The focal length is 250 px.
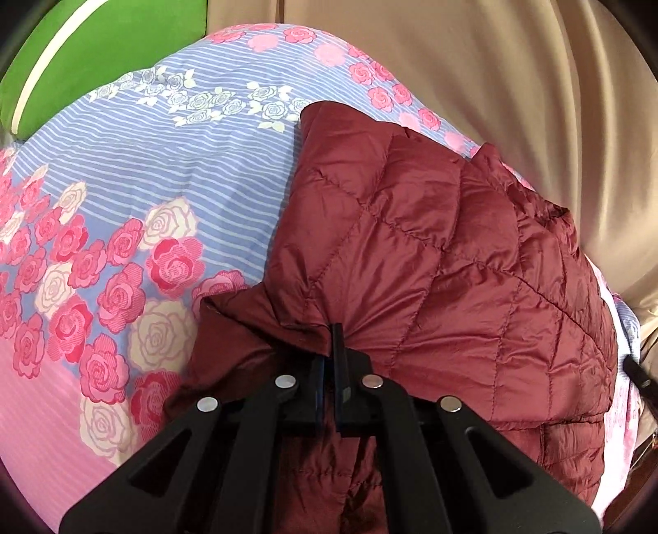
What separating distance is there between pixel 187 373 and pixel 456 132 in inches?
15.63

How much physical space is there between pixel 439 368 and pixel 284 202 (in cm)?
14.0

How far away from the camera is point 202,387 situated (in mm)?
90

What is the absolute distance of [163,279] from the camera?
0.116 meters

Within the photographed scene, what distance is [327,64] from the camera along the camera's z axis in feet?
0.730

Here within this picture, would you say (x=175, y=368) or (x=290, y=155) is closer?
(x=175, y=368)

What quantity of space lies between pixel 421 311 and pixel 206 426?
117 millimetres

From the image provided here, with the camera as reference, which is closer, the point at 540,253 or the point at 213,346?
the point at 213,346

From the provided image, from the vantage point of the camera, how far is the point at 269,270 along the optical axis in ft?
0.392

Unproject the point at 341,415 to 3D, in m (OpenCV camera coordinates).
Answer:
(0.004, 0.043, 0.067)

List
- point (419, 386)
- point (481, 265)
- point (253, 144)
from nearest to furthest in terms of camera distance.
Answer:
point (419, 386)
point (481, 265)
point (253, 144)

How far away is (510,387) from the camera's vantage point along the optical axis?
128 millimetres

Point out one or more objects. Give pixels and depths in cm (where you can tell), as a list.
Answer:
- cushion (82,53)
- floral bedsheet (144,185): 13.7 cm
- maroon quilted jacket (432,254): 14.4 cm
- curtain (514,61)

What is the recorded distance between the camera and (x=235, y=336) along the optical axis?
105 millimetres

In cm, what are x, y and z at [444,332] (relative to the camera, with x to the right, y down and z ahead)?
(6.7, 3.5, 13.0)

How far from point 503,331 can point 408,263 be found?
8.8 cm

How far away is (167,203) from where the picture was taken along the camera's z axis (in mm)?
134

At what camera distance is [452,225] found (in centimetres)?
15.6
